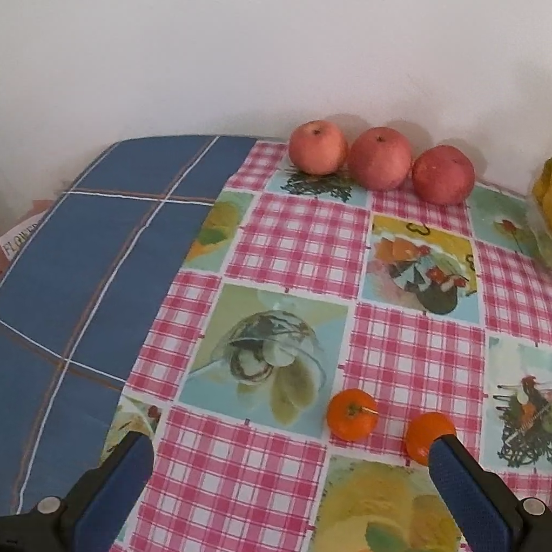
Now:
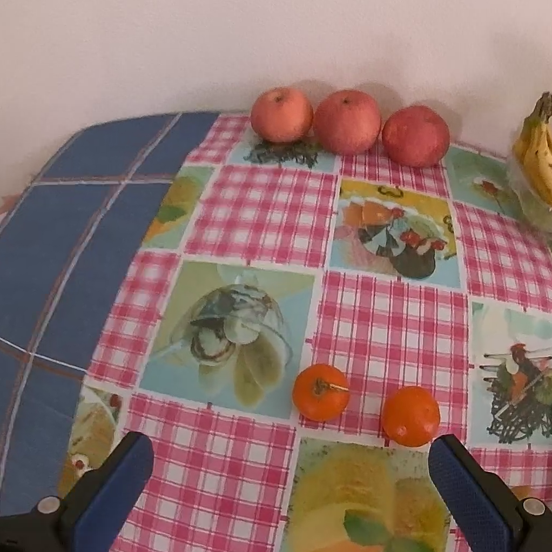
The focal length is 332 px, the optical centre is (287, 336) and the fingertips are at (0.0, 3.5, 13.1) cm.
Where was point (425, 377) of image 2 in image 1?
[444, 404]
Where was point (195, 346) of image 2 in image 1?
[234, 365]
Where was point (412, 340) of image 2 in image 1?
[434, 370]
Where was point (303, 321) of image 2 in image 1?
[337, 348]
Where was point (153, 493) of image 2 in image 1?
[187, 500]
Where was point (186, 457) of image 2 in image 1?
[222, 469]
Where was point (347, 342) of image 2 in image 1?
[375, 369]
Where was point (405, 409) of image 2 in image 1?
[426, 432]
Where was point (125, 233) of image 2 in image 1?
[166, 252]
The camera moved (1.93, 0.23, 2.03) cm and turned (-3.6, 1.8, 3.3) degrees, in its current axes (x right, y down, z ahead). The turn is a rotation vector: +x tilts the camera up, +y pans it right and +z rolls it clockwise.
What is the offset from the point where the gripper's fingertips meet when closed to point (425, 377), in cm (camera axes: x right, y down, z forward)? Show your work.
Match in image 1: (444, 404)
Lens distortion: too large to triangulate
Depth by eye ≈ 22.5 cm
Right of the camera ≈ 10.0 cm
Down from the camera ≈ 2.9 cm
From the fingertips = (right, down, depth) - fingertips = (10.0, 2.9, 22.5) - (0.0, 3.5, 13.1) = (10.0, -0.6, 9.4) cm
Is that point where the fingertips would close? no
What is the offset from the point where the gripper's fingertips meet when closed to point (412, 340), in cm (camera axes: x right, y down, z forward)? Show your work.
Match in image 1: (434, 370)
Lens distortion: too large to triangulate
Depth by eye ≈ 23.6 cm
Right of the camera ≈ 9.3 cm
Down from the camera ≈ 0.3 cm
From the fingertips = (right, down, depth) - fingertips = (9.3, 0.3, 23.6) - (0.0, 3.5, 13.1) = (9.3, -3.2, 10.5) cm
Is that point where the fingertips would close? no
